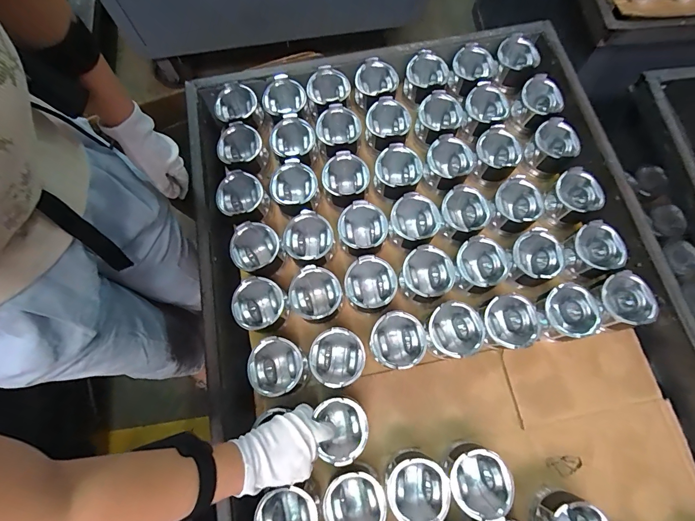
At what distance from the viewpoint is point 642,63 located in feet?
2.683

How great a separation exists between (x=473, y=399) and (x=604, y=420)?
207 millimetres

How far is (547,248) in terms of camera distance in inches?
23.78

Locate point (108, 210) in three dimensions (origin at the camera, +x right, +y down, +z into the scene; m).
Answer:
(-0.319, -0.067, 0.485)

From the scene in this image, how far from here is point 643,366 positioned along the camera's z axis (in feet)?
1.993

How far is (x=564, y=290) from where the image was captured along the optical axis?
586mm

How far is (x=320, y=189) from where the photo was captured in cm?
67.6

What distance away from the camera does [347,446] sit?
546 mm

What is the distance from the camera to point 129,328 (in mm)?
607

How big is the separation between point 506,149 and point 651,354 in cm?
42.9

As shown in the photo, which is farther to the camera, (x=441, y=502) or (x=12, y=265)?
(x=441, y=502)

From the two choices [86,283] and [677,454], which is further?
[677,454]

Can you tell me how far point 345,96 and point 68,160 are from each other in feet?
1.527

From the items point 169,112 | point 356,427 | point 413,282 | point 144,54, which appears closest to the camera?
point 356,427

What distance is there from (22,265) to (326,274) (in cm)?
37.3

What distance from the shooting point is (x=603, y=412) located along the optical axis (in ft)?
1.889

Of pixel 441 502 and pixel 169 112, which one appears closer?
pixel 441 502

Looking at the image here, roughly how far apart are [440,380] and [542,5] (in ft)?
3.433

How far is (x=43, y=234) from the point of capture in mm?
389

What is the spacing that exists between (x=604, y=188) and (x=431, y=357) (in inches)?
16.71

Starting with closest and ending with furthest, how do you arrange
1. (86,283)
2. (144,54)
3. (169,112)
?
(86,283)
(169,112)
(144,54)

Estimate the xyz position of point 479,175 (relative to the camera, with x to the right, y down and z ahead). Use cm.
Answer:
(24.5, -15.8, 67.2)

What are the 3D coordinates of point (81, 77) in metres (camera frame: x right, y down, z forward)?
(-0.298, -0.205, 0.406)
